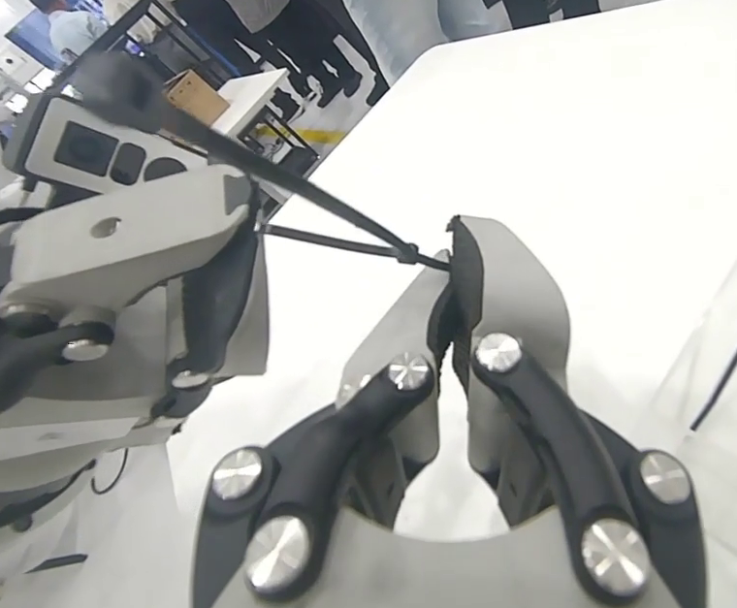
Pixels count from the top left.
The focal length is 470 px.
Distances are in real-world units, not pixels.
Question: How far is the point at x=671, y=384 from the point at x=211, y=27?
Answer: 118.2 inches

Question: How far is the point at x=689, y=434 from the point at x=174, y=422?
Answer: 7.7 inches

Question: How far is the point at x=498, y=98 from the point at x=69, y=253?
Answer: 16.0 inches

Question: How far back from the lens is the point at x=211, y=27?
Answer: 99.5 inches

